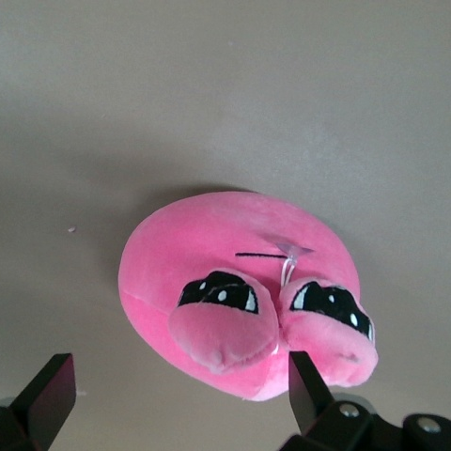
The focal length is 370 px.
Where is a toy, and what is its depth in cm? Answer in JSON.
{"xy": [232, 263], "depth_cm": 21.8}
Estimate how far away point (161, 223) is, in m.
0.265
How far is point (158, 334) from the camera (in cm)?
24.9
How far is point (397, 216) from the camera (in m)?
0.343
